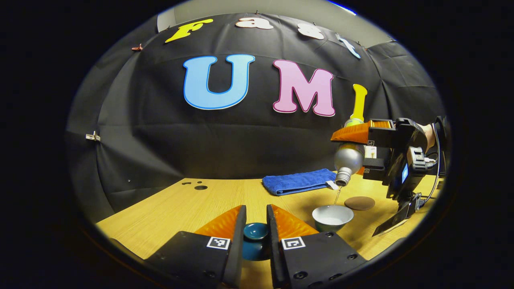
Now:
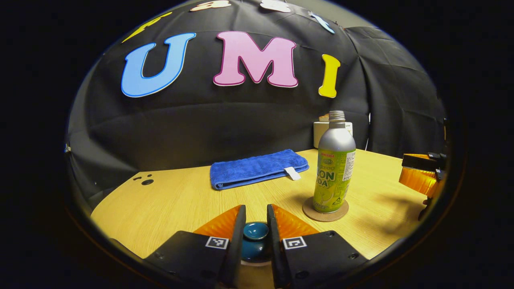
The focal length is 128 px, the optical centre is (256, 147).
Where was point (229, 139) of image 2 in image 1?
[279, 157]
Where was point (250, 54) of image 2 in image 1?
[300, 85]
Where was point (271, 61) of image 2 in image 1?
[316, 92]
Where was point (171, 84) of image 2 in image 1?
[237, 103]
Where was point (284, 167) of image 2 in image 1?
[325, 180]
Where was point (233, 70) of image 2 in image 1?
[288, 99]
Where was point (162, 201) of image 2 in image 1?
[227, 203]
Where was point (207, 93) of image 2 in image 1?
[266, 116]
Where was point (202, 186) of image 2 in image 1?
[260, 193]
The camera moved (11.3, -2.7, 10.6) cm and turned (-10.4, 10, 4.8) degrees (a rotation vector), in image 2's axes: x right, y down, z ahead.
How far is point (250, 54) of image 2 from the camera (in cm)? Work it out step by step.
In image 1: (300, 85)
Lens distortion: too large to triangulate
Depth by eye ≈ 36.4 cm
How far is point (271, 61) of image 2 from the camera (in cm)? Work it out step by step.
In image 1: (316, 92)
Lens distortion: too large to triangulate
Depth by eye ≈ 40.2 cm
